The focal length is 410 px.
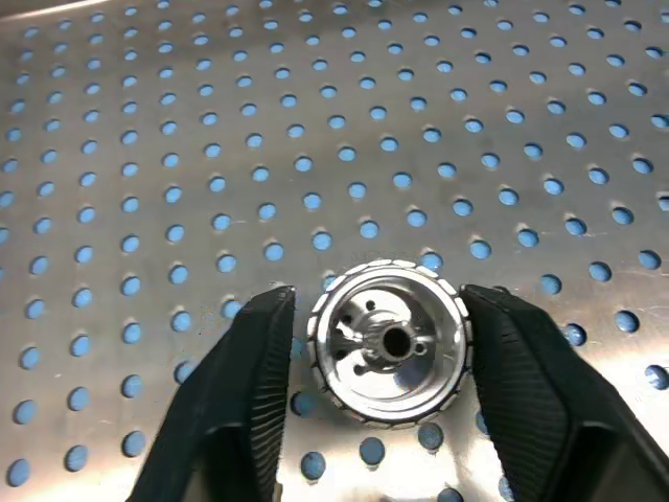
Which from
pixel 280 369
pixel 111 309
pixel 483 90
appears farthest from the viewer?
pixel 483 90

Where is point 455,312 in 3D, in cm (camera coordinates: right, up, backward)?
(2.9, -1.4, -9.5)

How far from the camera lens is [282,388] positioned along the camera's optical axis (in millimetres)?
97

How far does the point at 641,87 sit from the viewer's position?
0.517 feet

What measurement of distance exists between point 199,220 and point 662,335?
0.148 meters

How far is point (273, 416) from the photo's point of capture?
84 mm

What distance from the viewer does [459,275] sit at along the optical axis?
5.04 inches

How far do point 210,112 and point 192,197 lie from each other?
41mm

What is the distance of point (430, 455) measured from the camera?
0.355ft

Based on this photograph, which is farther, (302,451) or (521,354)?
(302,451)

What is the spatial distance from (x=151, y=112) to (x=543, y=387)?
170 millimetres

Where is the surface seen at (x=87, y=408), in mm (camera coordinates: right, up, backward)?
(-70, -46, -120)

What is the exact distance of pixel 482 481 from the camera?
105 millimetres

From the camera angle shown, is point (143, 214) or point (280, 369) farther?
point (143, 214)

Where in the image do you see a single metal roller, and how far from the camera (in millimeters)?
[390,344], 93 millimeters

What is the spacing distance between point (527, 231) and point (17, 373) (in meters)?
0.166

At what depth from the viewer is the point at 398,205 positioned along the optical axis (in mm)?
141

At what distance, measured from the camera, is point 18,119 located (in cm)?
17.5
